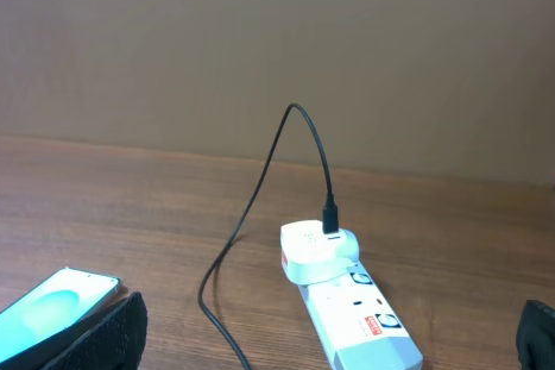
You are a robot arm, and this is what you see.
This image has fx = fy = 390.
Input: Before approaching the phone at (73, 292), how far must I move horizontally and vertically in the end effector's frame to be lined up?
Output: 9.2 inches left and 6.5 inches down.
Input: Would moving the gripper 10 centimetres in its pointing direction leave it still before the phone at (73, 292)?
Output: Yes.
